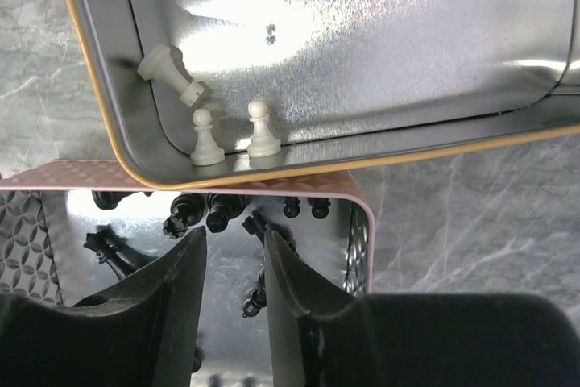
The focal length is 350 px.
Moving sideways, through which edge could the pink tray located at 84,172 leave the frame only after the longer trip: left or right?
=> right
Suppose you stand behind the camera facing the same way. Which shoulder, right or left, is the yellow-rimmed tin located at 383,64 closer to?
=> right
